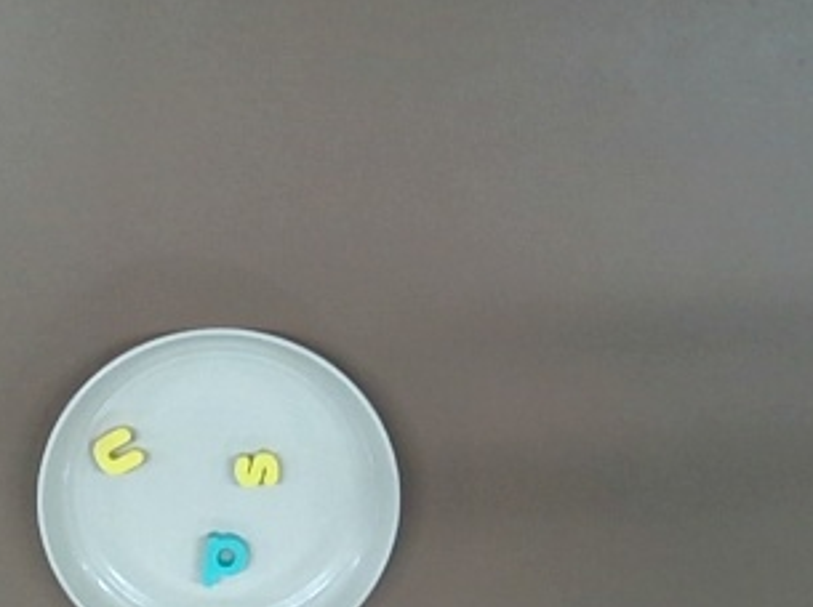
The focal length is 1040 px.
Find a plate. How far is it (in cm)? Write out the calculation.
Location: (219, 477)
Opposite edges: (38, 500), (398, 500)
Size in pixels = 398 - 38 = 360 px
Physical size ≈ 19.8 cm
Depth = focal length × physical size / size in pixels = 1040 × 19.8 / 360 = 57.2 cm
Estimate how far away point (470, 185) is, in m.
0.558
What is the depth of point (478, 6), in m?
0.539
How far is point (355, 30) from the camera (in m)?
0.539
